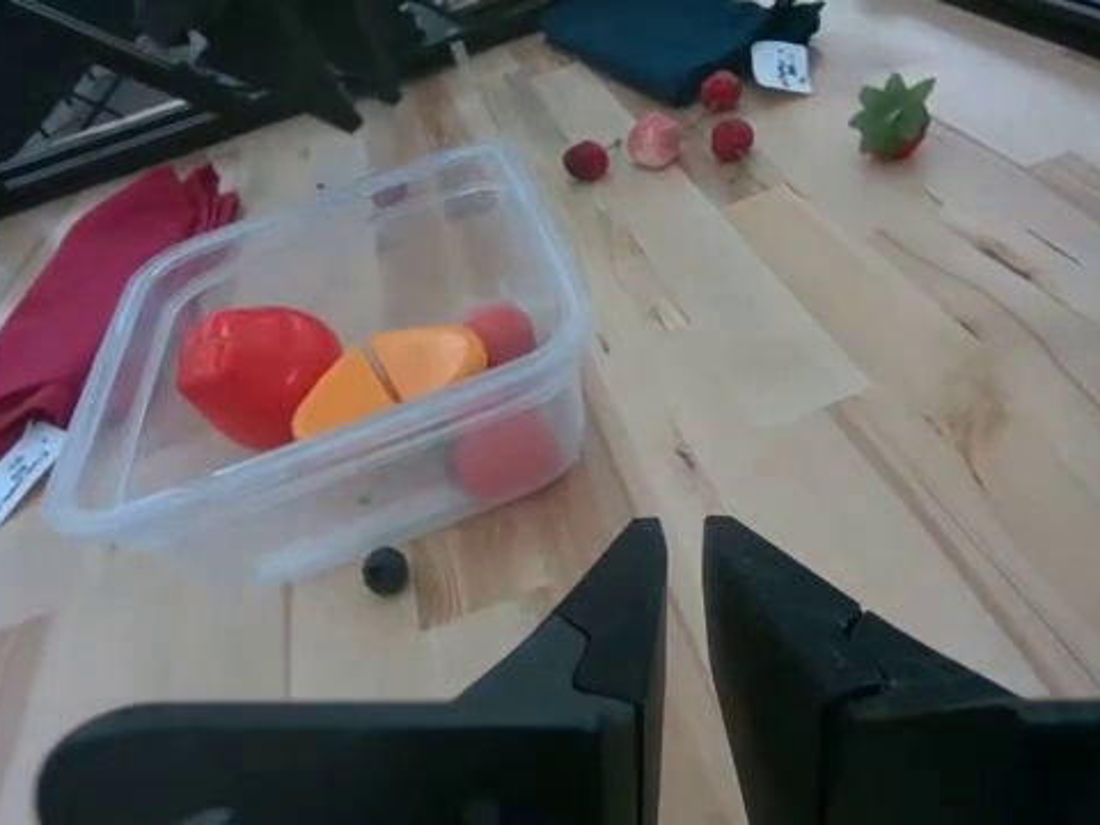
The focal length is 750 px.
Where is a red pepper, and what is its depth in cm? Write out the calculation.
Pixel: (255, 356)
Opposite edges: (214, 427), (283, 308)
Span in the image = √((283 − 214)² + (427 − 308)²) = 138 px
Actual span ≈ 5.3 cm
Depth = focal length × actual span / span in the image = 750 × 5.3 / 138 = 28.8 cm
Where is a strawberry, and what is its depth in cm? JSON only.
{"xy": [718, 88], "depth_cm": 44.3}
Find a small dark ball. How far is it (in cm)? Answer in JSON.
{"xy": [388, 571], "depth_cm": 24.8}
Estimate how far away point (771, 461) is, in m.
0.255
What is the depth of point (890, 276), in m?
0.309
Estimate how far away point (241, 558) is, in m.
0.244
